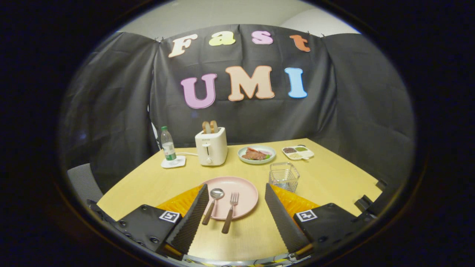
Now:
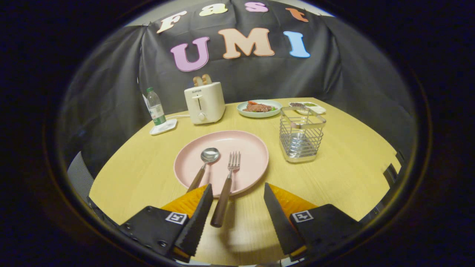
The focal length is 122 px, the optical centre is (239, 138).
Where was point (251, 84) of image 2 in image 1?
[251, 126]
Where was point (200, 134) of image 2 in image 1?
[207, 175]
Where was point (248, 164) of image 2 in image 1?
[244, 201]
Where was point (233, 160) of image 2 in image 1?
[233, 198]
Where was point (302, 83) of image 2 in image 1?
[298, 125]
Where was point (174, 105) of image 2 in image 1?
[181, 137]
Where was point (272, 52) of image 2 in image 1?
[272, 94]
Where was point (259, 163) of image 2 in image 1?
[251, 200]
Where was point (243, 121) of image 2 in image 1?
[242, 165]
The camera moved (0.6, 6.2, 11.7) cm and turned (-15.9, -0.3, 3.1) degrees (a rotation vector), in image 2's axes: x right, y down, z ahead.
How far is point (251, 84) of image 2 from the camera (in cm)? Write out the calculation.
In image 1: (251, 126)
Lens distortion: too large to triangulate
Depth by eye: about 76.1 cm
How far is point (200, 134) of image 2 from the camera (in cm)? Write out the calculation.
In image 1: (207, 175)
Lens distortion: too large to triangulate
Depth by eye: about 41.5 cm
